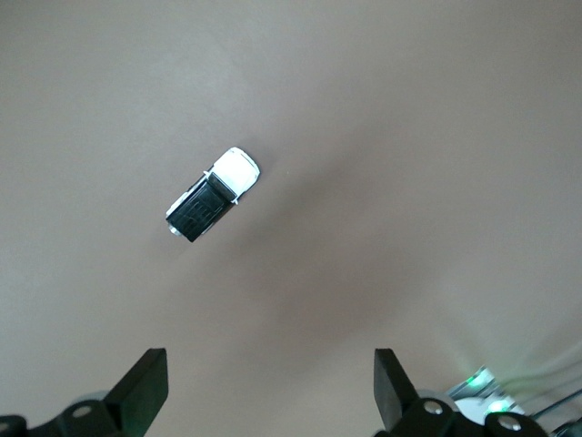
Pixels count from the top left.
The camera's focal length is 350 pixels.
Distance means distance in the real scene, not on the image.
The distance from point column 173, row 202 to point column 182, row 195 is 2.2 cm.
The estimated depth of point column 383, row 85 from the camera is 45.4 cm.
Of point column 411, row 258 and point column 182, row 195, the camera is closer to point column 182, row 195.
